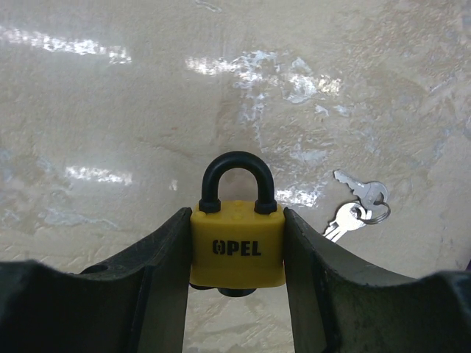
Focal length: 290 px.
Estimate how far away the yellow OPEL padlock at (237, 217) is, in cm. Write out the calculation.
True size ≈ 6.2 cm
Edge pixels: (237, 151), (237, 288)
Apparent size = 288 - 151 = 137 px
Depth = focal length × true size / apparent size = 290 × 6.2 / 137 = 13.1 cm
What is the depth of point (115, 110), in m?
0.161
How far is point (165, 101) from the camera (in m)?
0.162
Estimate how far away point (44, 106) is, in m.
0.158
